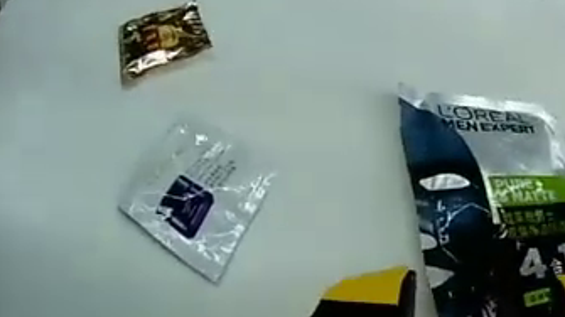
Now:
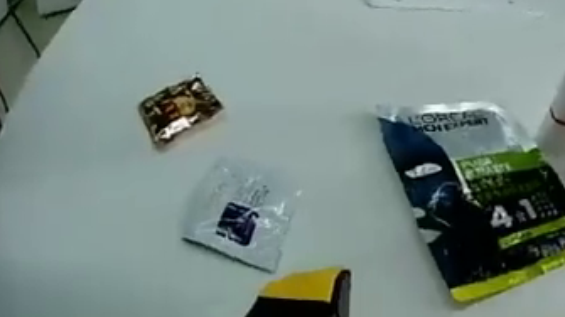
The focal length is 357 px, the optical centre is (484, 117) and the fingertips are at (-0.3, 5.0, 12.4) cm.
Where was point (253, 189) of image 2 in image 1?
[215, 163]
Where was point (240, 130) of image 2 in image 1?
[224, 79]
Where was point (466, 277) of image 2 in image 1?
out of view
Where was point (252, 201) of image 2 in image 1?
[209, 179]
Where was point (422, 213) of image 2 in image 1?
[432, 243]
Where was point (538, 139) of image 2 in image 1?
out of view
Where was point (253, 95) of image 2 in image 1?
[251, 40]
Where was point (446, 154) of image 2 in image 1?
[477, 164]
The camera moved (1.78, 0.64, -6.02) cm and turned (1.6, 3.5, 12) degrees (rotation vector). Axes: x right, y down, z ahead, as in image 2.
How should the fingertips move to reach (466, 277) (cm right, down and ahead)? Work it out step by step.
In image 1: out of view, so can't triangulate
Estimated depth ~ 18.4 cm
Right of the camera ~ -1.0 cm
Down from the camera ~ 8.9 cm
From the fingertips = (right, down, depth) - fingertips = (-1.0, 8.9, 18.4) - (-0.3, 5.0, 12.4) = (-0.7, 3.9, 6.0) cm
Would closing now pinch that exact spot? no
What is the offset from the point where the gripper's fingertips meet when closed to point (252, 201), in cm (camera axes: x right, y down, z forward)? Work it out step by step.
In image 1: (209, 179)
Lens distortion: too large to triangulate
Estimated depth ~ 17.3 cm
Right of the camera ~ -13.6 cm
Down from the camera ~ 5.0 cm
From the fingertips = (right, down, depth) - fingertips = (-13.6, 5.0, 17.3) - (-0.3, 5.0, 12.4) = (-13.3, 0.0, 4.9) cm
Would closing now pinch that exact spot? no
